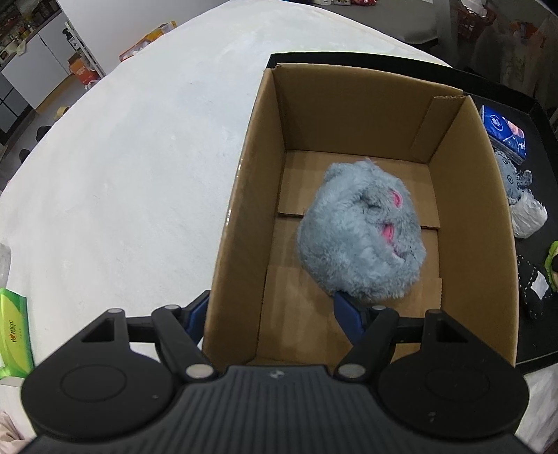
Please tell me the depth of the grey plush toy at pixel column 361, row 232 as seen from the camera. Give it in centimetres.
Approx. 13 cm
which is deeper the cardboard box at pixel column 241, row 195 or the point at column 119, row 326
The cardboard box at pixel column 241, row 195
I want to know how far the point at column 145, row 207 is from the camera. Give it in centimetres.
Approx. 25 cm
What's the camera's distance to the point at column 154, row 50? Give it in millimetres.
Approx. 422 mm
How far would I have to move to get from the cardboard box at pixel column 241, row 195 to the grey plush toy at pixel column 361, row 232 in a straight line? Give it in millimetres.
Approx. 66 mm
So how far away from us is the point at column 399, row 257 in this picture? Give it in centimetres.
Approx. 13 cm
